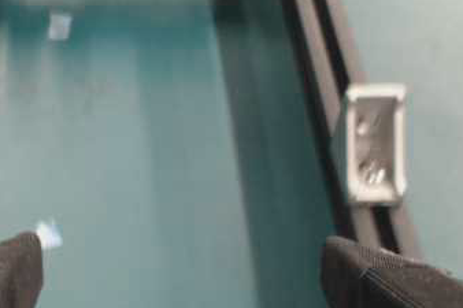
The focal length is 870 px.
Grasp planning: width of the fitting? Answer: The true width of the fitting is 2.3 centimetres.
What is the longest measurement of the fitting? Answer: End to end, the fitting spans about 3.9 centimetres.
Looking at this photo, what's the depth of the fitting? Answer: Seen from the camera, the fitting lies at a depth of 29.5 centimetres.
